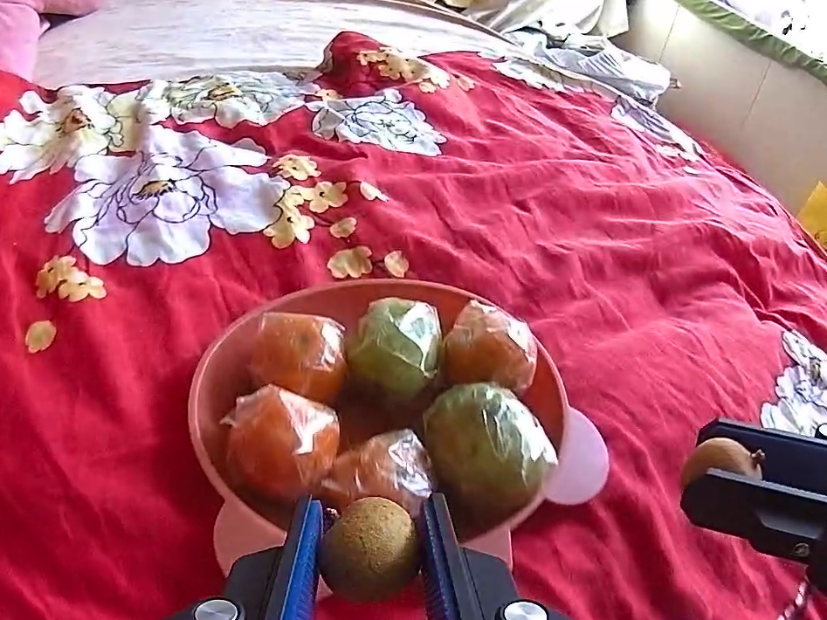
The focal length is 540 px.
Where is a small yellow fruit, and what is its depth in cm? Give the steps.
Pixel: (369, 558)
Endpoints: (368, 498), (368, 601)
Apparent span = 601 − 498 = 103 px
Real span ≈ 2.2 cm
Distance = focal length × real span / apparent span = 540 × 2.2 / 103 = 11.5 cm
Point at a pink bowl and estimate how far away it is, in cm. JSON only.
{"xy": [248, 527], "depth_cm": 17.0}
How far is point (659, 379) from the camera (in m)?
0.243
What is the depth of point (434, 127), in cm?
40.6
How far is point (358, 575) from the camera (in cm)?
10.5
